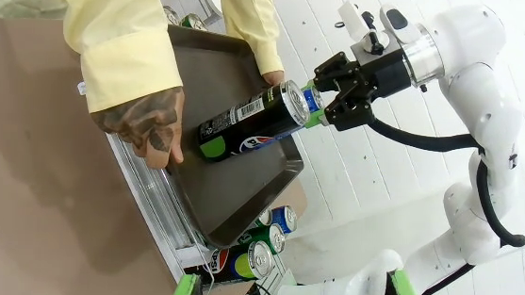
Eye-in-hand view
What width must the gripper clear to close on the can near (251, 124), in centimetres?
It's about 5.9 centimetres across.
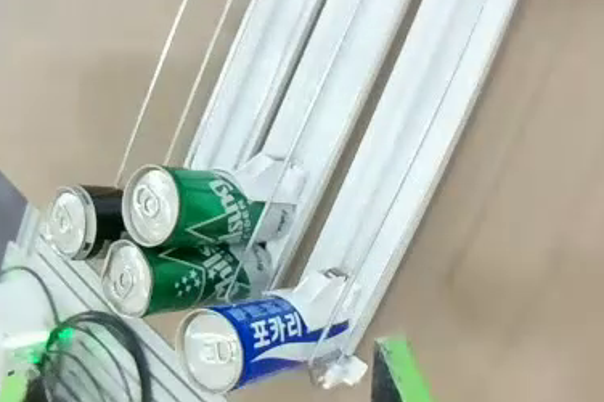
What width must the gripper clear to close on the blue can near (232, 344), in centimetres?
It's about 4.9 centimetres across.
